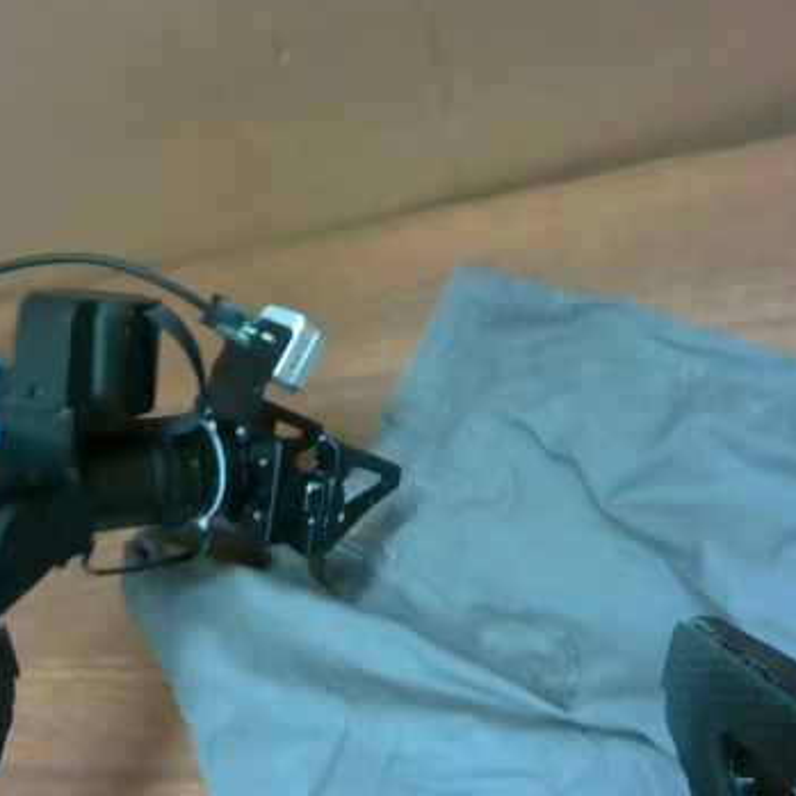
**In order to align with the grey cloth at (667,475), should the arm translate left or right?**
right

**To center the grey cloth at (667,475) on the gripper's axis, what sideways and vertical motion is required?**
21.5 cm right, then 18.7 cm down

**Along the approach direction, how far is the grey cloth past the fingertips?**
34.8 cm

